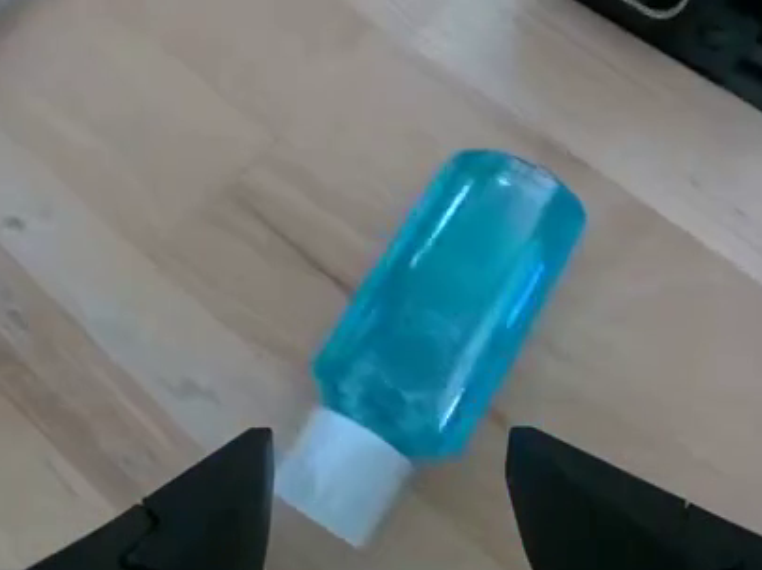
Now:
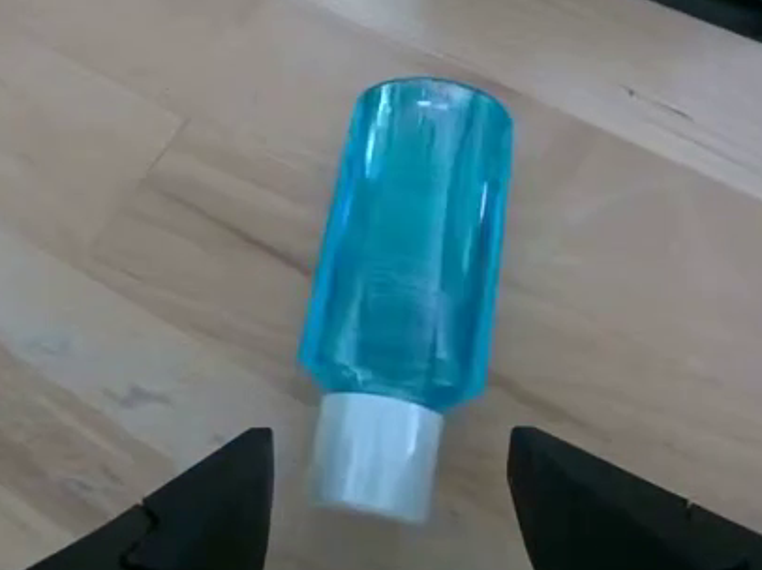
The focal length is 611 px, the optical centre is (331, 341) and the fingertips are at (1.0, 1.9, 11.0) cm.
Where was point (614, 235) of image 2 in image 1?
[651, 318]
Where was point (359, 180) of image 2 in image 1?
[421, 239]
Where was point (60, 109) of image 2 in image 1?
[161, 108]
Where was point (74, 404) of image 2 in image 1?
[130, 386]
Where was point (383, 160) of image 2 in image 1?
[450, 223]
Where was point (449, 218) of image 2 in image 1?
[496, 290]
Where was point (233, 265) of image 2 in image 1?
[291, 281]
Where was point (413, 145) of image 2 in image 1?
[482, 216]
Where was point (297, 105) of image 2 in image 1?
[379, 142]
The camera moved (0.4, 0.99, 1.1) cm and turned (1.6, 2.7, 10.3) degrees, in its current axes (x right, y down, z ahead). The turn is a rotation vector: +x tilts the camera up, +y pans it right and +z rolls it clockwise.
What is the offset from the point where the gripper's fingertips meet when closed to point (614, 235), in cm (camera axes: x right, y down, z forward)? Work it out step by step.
Same point in image 1: (651, 318)
Lens distortion: small
Without the rotation = (651, 318) rotated by (-1.6, -2.7, -10.3) degrees = (607, 282)
Shift in y = 282 - 235 = 47 px
Pixels from centre = 282 - 341 = -59 px
Depth = (focal length * move down - pixels from centre * move ahead) / shift = (611 * 0.99 - (-59) * 1.1) / 47 = (604.89 - (-64.9)) / 47 = 669.79 / 47 = 14.3 cm
Right of the camera = (x - centre x) * depth / focal length = (614 - 331) * 14.3 / 611 = 6.6 cm
Down from the camera = (y - centre y) * depth / focal length = (235 - 341) * 14.3 / 611 = -2.5 cm
From the fingertips = (right, down, depth) - fingertips = (6.6, -2.5, 14.3) - (1.0, 1.9, 11.0) = (5.6, -4.4, 3.3) cm
Between the fingers? no
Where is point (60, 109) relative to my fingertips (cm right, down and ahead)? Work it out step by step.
Same point in image 1: (161, 108)
Lens distortion: small
Without the rotation = (161, 108) rotated by (-1.6, -2.7, -10.3) degrees = (94, 161)
Shift in y = 161 - 109 = 52 px
Pixels from centre = 161 - 341 = -180 px
Depth = (focal length * move down - pixels from centre * move ahead) / shift = (611 * 0.99 - (-180) * 1.1) / 52 = (604.89 - (-198)) / 52 = 802.89 / 52 = 15.4 cm
Right of the camera = (x - centre x) * depth / focal length = (60 - 331) * 15.4 / 611 = -6.8 cm
Down from the camera = (y - centre y) * depth / focal length = (109 - 341) * 15.4 / 611 = -5.8 cm
From the fingertips = (right, down, depth) - fingertips = (-6.8, -5.8, 15.4) - (1.0, 1.9, 11.0) = (-7.8, -7.7, 4.4) cm
Between the fingers? no
